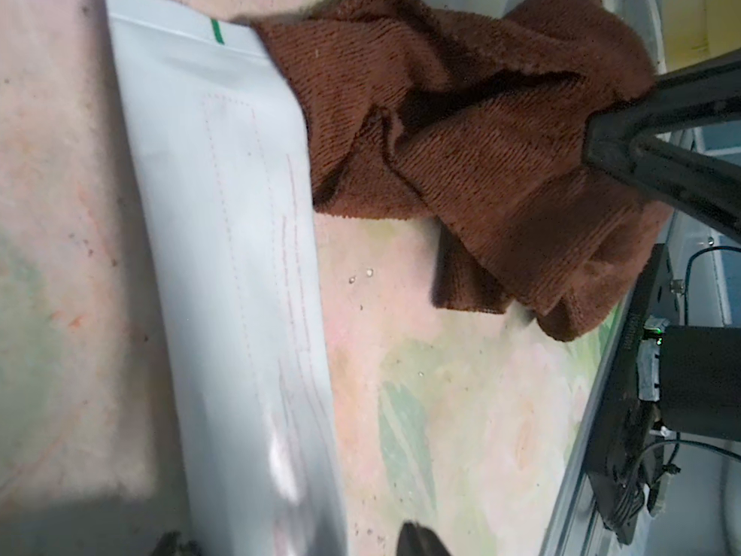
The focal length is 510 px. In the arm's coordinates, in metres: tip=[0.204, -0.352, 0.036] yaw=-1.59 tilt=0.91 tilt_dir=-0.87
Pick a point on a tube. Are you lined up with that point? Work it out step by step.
Tube: pixel (239, 248)
Where the gripper would land if it went straight down: (272, 519)
Gap right in the image ≈ -0.003 m
Gap up in the image ≈ 0.051 m
Image right, in the arm's axes = (cos(yaw), sin(yaw)) = (cos(-1.59), sin(-1.59)) = (-0.019, -1.000)
Image up, in the arm's axes = (-sin(yaw), cos(yaw)) = (1.000, -0.019)
Move = gap right × image right + gap up × image up = -0.003 × (-0.019, -1.000) + 0.051 × (1.000, -0.019) = (0.051, 0.002) m
Goal = tip + move = (0.204, -0.352) + (0.051, 0.002) = (0.255, -0.350) m
Length of the move = √(0.051² + 0.002²) = 0.051 m
Lined up (within 0.02 m)? 0.051 ≥ 0.02, so no
